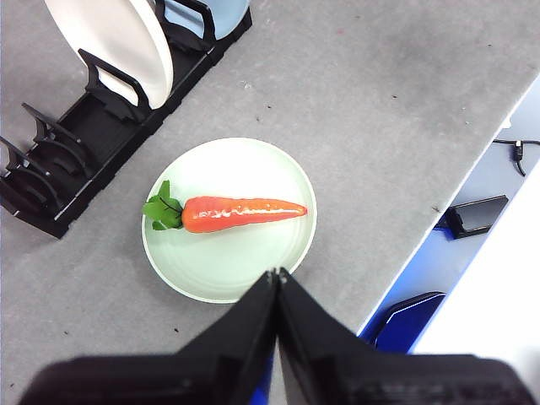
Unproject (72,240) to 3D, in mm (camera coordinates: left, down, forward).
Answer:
(248, 46, 470)

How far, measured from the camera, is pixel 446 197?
447 mm

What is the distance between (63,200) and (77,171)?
4.3cm

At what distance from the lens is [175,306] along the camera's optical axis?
42.8 cm

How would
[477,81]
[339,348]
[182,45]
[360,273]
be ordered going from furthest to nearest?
1. [182,45]
2. [477,81]
3. [360,273]
4. [339,348]

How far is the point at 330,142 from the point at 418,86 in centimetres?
14.2

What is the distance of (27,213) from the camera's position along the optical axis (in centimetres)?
41.8

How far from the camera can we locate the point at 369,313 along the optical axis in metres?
0.405

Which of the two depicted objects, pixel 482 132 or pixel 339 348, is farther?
pixel 482 132

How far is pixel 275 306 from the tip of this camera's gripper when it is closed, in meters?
0.021

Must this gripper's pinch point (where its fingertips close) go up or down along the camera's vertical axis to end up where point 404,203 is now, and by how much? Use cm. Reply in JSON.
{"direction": "up", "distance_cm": 2.6}

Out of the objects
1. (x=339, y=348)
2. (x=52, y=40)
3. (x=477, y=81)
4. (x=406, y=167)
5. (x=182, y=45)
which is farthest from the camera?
(x=52, y=40)

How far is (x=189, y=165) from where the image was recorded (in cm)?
48.2

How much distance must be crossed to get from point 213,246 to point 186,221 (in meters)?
0.045

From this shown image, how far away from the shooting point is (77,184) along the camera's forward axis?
1.569ft

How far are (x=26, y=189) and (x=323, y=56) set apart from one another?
424 millimetres

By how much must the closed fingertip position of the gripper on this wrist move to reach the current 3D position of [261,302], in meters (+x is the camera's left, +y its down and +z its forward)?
(0.004, 0.000, -0.030)

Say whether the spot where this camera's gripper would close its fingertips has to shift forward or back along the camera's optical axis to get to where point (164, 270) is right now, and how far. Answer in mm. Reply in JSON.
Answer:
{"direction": "forward", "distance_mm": 292}

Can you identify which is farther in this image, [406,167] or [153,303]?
[406,167]

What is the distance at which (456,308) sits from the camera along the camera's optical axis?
39.9 cm

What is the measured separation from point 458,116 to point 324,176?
18.9cm

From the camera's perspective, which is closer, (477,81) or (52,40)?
(477,81)

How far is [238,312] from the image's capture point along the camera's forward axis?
0.317 ft

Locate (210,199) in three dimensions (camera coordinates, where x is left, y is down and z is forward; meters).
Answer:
(0.076, -0.004, 0.442)

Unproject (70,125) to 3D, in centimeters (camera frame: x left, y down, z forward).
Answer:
(28.2, -10.7, 52.8)

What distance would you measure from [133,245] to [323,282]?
229 millimetres

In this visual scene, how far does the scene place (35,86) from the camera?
0.575 metres
